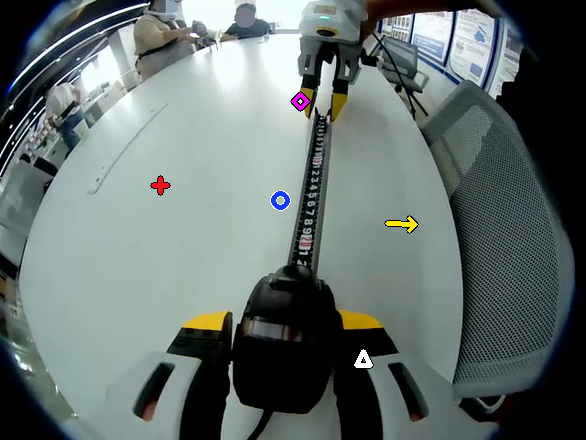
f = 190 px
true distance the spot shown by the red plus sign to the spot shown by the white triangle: 284 millimetres
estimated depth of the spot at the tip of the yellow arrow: 186 millimetres
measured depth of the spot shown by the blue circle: 203 millimetres
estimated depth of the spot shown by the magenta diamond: 312 millimetres
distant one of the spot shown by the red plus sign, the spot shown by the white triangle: the spot shown by the red plus sign
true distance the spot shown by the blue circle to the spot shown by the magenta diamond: 236 millimetres
